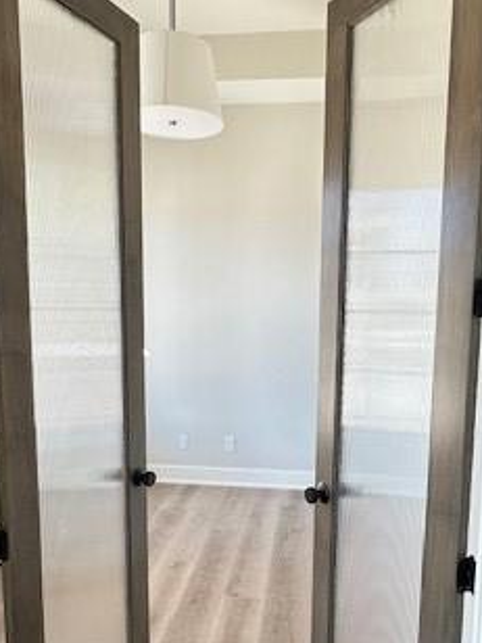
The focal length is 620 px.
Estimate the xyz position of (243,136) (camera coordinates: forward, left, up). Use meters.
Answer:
(4.87, -0.02, 1.40)

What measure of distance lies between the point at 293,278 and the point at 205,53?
2.13 metres

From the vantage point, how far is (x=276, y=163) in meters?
4.85

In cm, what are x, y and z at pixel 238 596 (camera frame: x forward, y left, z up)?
(311, 1, -143)

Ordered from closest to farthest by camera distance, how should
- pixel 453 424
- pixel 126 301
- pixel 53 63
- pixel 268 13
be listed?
1. pixel 453 424
2. pixel 53 63
3. pixel 126 301
4. pixel 268 13

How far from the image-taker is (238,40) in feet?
14.0

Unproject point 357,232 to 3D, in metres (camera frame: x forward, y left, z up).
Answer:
(1.83, -0.35, 0.25)

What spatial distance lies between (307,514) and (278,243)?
2067 mm

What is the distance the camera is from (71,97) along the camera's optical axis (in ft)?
5.87

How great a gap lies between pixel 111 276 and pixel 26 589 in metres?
0.94

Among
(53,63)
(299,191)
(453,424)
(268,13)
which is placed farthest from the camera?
(299,191)

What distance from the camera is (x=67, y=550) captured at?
177cm

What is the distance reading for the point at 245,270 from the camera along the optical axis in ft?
16.2

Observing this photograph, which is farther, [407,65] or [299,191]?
[299,191]

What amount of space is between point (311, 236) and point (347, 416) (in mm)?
3102

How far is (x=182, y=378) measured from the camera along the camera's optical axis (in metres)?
5.08

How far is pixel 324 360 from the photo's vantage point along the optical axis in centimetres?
196

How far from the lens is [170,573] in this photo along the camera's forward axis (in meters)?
3.38

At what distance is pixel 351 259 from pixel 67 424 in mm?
962

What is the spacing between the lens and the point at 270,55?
4215mm

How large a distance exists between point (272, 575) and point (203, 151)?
126 inches

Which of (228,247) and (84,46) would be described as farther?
(228,247)

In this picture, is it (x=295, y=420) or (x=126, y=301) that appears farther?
(x=295, y=420)
